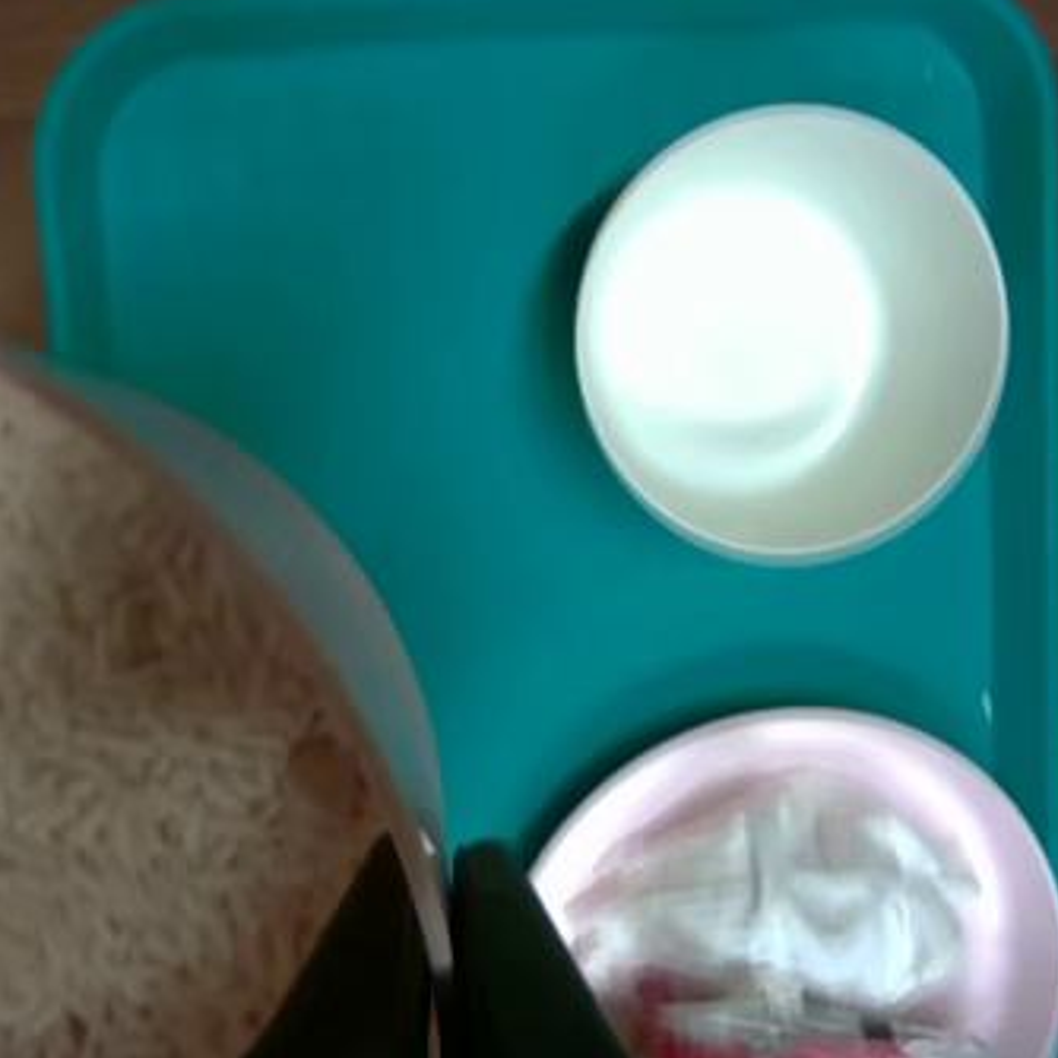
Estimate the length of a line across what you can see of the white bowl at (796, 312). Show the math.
True span ≈ 12.0 cm
Edges: (791, 106), (791, 559)
Span in pixels = 559 − 106 = 453 px
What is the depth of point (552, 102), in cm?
31.0
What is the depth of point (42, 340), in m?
0.309
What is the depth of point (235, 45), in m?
0.301
